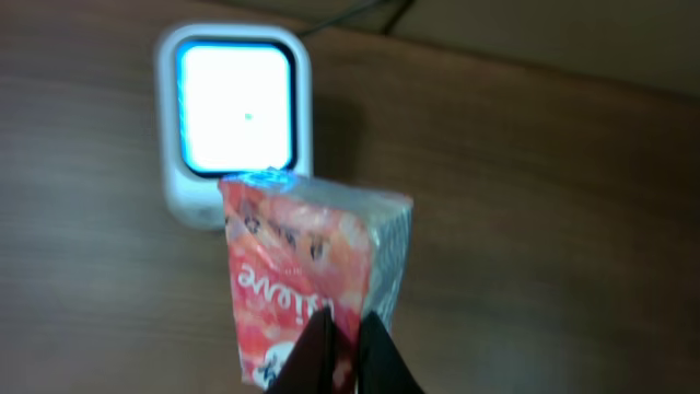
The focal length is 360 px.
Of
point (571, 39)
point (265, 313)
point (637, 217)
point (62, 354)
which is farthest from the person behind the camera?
point (637, 217)

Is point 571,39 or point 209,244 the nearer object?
point 209,244

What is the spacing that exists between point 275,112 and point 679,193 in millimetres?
382

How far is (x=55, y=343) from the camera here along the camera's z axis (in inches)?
9.94

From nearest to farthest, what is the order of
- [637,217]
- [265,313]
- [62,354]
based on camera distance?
[265,313] → [62,354] → [637,217]

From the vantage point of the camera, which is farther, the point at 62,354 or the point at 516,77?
the point at 516,77

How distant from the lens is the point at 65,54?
0.292m

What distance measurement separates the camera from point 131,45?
0.982ft

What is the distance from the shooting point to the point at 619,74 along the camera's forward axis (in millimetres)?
331

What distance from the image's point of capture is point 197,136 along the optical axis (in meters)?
0.219

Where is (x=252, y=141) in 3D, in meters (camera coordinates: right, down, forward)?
(-0.060, -0.034, 0.223)

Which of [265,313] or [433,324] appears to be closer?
[265,313]

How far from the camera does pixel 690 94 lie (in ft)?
1.139

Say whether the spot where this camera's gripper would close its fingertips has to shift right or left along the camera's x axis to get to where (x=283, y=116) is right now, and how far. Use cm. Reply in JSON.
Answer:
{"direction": "left", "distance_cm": 4.0}

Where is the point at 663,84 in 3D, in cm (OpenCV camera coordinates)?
(30.2, -10.6, 33.5)

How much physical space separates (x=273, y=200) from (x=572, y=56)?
34.0 cm

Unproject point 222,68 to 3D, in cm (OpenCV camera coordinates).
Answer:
(-7.6, -7.8, 21.6)

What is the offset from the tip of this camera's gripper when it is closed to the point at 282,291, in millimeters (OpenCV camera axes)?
(-18, -8, 4)

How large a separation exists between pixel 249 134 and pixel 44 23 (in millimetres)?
231

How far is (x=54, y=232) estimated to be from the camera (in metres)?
0.266

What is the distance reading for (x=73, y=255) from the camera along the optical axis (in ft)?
0.867

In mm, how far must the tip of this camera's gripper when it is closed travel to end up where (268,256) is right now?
28

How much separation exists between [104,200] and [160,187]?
0.042m

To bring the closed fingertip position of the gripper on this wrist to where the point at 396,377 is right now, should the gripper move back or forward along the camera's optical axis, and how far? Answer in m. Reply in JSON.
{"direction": "back", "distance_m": 0.035}

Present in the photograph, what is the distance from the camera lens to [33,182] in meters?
0.270

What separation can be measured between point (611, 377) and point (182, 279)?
36.0cm

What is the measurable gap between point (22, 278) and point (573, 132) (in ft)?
1.553
